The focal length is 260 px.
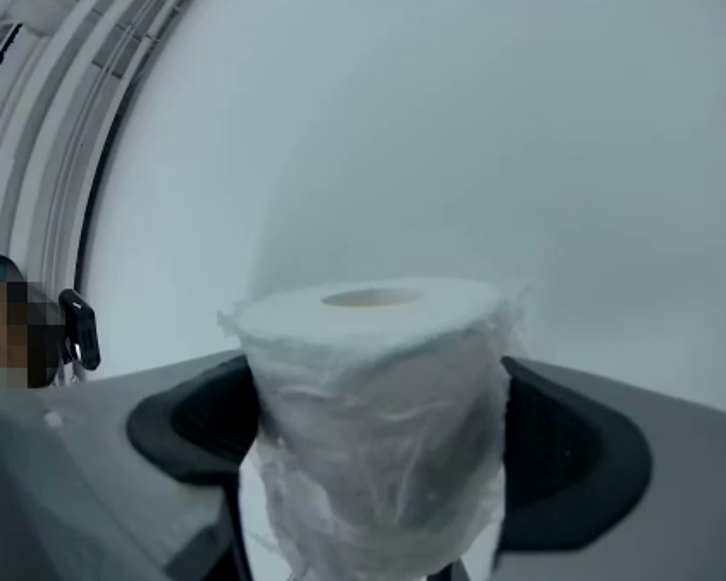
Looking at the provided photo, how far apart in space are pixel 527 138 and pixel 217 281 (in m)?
0.46

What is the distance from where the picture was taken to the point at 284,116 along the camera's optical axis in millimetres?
339

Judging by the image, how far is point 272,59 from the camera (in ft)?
1.20

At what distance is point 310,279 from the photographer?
0.31 m

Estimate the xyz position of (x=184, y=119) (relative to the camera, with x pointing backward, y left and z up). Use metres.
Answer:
(-0.517, 0.484, 0.423)

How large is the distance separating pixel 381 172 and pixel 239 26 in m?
0.71

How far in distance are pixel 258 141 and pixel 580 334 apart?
0.49 meters

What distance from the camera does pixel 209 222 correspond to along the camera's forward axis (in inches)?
16.29

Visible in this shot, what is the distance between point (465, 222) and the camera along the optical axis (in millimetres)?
230

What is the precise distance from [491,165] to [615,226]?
0.424 feet

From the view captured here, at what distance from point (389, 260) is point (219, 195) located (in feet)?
1.11

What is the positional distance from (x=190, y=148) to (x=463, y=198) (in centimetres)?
60.3

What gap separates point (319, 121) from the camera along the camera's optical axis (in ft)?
1.01

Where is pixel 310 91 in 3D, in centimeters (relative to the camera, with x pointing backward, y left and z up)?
(-31.8, 8.5, 29.6)

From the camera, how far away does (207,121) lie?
0.46 m

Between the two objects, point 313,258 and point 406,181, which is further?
point 313,258

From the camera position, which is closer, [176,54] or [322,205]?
[322,205]

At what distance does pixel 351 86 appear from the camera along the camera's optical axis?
0.28m

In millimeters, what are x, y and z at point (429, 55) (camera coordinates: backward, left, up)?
(-233, -82, 287)

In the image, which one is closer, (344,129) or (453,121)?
(453,121)

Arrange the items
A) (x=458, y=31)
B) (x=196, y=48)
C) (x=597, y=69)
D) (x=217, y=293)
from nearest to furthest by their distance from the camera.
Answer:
(x=597, y=69) < (x=458, y=31) < (x=217, y=293) < (x=196, y=48)

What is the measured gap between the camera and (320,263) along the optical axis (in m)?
0.30

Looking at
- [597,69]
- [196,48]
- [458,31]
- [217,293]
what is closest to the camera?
[597,69]
